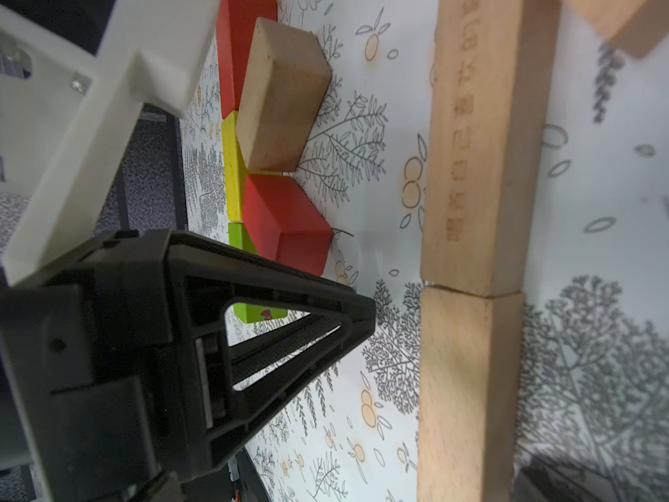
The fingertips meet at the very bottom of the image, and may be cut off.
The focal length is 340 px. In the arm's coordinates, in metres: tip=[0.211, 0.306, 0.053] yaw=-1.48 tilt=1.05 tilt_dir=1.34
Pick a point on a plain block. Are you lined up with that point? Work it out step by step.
Plain block: pixel (466, 434)
Spot straight below the gripper: (422, 452)
Gap right in the image ≈ 0.016 m
Gap up in the image ≈ 0.015 m
Image right, in the arm's axes = (cos(yaw), sin(yaw)) = (cos(-1.48), sin(-1.48)) = (0.091, -0.996)
Image up, in the arm's axes = (-sin(yaw), cos(yaw)) = (0.996, 0.091)
Move = gap right × image right + gap up × image up = 0.016 × (0.091, -0.996) + 0.015 × (0.996, 0.091) = (0.016, -0.015) m
Goal = tip + move = (0.211, 0.306) + (0.016, -0.015) = (0.227, 0.291) m
Distance to move = √(0.016² + (-0.015)²) = 0.022 m
Lined up (within 0.02 m)? 0.022 ≥ 0.02, so no
